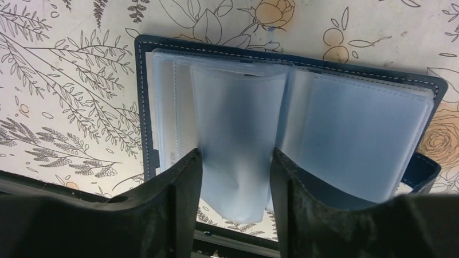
The wallet near column 238, row 102 lies roughly 4.1 cm from the fingertips.
